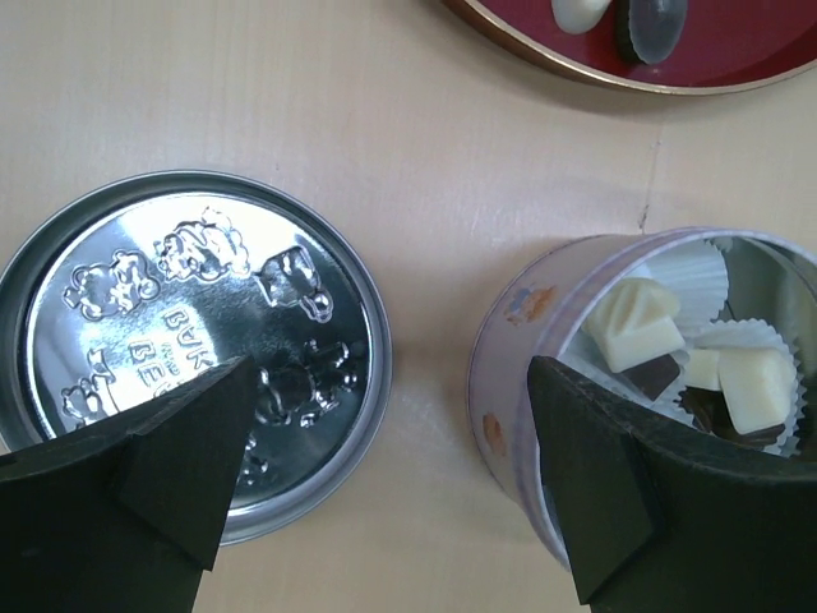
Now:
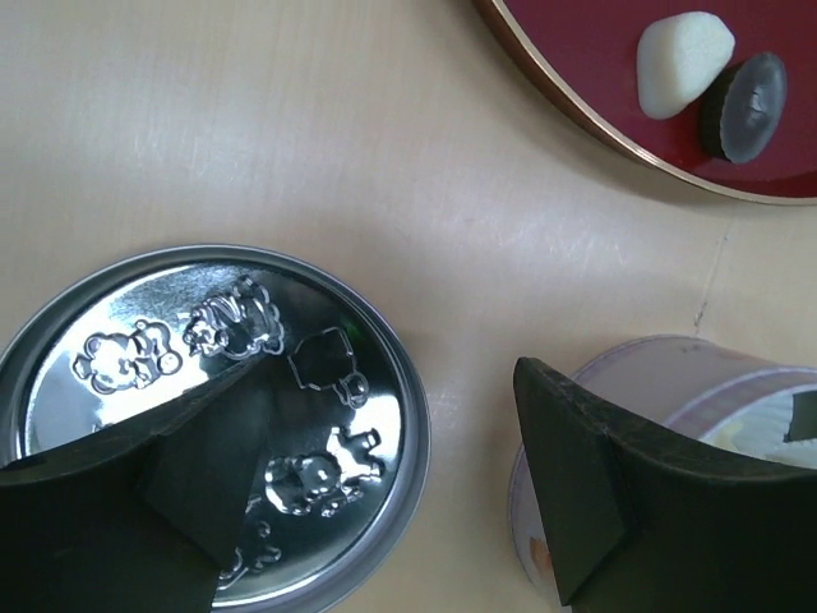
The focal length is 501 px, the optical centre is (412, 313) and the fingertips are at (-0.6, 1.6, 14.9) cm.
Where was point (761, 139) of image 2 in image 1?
[672, 37]
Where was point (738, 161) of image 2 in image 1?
[653, 61]
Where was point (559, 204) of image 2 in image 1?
[491, 122]
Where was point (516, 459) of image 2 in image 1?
[471, 351]
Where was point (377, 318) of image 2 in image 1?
[336, 238]
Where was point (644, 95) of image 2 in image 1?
[558, 11]
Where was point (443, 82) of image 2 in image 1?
[371, 18]
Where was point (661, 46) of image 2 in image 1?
out of view
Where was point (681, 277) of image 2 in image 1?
[618, 182]
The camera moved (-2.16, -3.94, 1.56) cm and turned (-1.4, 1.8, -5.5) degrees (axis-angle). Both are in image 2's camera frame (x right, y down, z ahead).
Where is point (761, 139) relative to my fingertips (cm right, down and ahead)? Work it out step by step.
In image 1: (672, 37)
Lens distortion: small
Without the rotation = (672, 37) rotated by (1.4, -1.8, 5.5) degrees = (681, 51)
Disparity in y = 51 - 139 = -88 px
Pixels from centre = 51 - 313 = -262 px
Depth = (focal length * move down - pixels from centre * move ahead) / disparity = (501 * (-3.94) - (-262) * 1.56) / (-88) = (-1973.94 - (-408.72)) / (-88) = -1565.22 / (-88) = 17.8 cm
Right of the camera: about 12.6 cm
Down from the camera: about -6.2 cm
From the fingertips = (right, down, depth) - fingertips = (12.6, -6.2, 17.8) - (-0.6, 1.6, 14.9) = (13.2, -7.8, 2.9) cm
If I closed now, would that point be between the fingertips? no
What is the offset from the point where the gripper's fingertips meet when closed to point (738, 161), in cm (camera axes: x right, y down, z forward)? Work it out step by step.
In image 1: (653, 61)
Lens distortion: small
Without the rotation = (653, 61) rotated by (1.4, -1.8, 5.5) degrees = (660, 73)
Disparity in y = 73 - 161 = -88 px
Pixels from centre = 73 - 313 = -240 px
Depth = (focal length * move down - pixels from centre * move ahead) / disparity = (501 * (-3.94) - (-240) * 1.56) / (-88) = (-1973.94 - (-374.4)) / (-88) = -1599.54 / (-88) = 18.2 cm
Right of the camera: about 12.0 cm
Down from the camera: about -5.6 cm
From the fingertips = (right, down, depth) - fingertips = (12.0, -5.6, 18.2) - (-0.6, 1.6, 14.9) = (12.6, -7.2, 3.3) cm
If I closed now, would that point be between the fingertips? no
